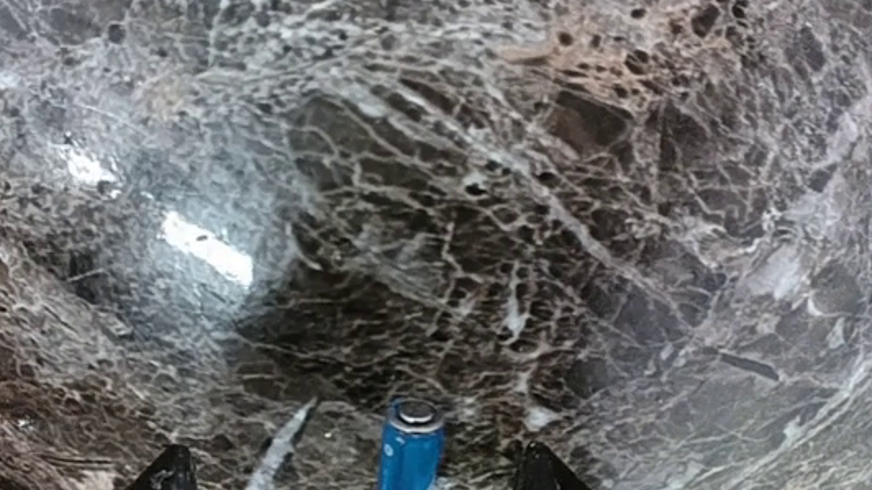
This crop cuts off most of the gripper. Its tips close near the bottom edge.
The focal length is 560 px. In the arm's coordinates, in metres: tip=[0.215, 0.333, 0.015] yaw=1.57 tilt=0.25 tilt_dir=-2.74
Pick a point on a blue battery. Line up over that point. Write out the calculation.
Blue battery: at (413, 435)
Spot straight below the gripper: (358, 457)
Gap right in the image ≈ 0.010 m
Gap up in the image ≈ 0.011 m
Image right, in the arm's axes = (cos(yaw), sin(yaw)) = (cos(1.57), sin(1.57)) = (0.001, 1.000)
Image up, in the arm's axes = (-sin(yaw), cos(yaw)) = (-1.000, 0.001)
Move = gap right * image right + gap up * image up = 0.010 * (0.001, 1.000) + 0.011 * (-1.000, 0.001) = (-0.011, 0.010) m
Target = tip + move = (0.215, 0.333) + (-0.011, 0.010) = (0.204, 0.343) m
Distance to move = sqrt((-0.011)^2 + 0.010^2) = 0.015 m
Lined up already (within 0.02 m)? 0.015 < 0.02, so yes
